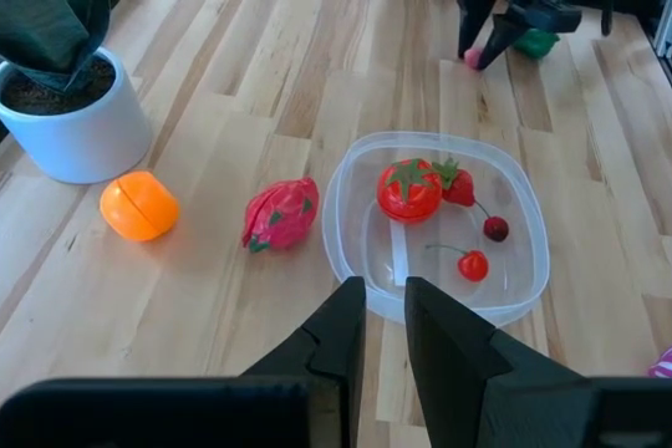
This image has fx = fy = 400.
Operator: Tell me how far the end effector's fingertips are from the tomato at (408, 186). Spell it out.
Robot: Twenty-three centimetres
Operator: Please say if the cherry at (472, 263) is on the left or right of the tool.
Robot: Right
